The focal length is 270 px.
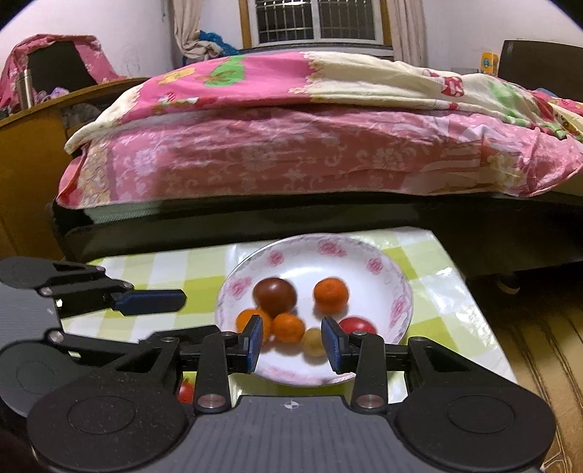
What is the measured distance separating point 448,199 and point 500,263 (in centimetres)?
19.7

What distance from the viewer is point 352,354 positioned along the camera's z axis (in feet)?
0.31

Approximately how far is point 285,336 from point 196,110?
30.7 cm

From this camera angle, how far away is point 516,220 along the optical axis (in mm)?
338

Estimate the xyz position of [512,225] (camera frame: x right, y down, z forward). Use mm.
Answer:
(370, -54, 342)

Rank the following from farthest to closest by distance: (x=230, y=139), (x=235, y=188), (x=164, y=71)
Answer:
(x=164, y=71) > (x=235, y=188) > (x=230, y=139)

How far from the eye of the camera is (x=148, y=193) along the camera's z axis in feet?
1.09

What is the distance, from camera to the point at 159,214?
36.1cm

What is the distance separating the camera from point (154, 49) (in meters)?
1.65

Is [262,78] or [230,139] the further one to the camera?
[262,78]

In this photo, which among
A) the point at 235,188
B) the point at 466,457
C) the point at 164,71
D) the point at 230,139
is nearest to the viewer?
the point at 466,457

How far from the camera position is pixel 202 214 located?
13.52 inches

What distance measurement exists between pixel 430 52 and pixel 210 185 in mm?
2958

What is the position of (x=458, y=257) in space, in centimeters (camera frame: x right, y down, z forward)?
(26.5, 0.1, 37.8)

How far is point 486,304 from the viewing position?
0.56 m

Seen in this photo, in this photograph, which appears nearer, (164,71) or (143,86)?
(143,86)

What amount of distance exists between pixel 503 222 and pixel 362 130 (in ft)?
0.92

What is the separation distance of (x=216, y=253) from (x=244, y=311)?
0.465 feet

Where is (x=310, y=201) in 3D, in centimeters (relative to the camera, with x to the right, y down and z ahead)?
(2.1, -7.1, 33.7)

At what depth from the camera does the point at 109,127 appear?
0.32 metres

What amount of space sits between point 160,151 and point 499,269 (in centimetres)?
59.3

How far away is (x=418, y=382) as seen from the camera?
0.06 meters

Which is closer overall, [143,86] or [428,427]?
[428,427]
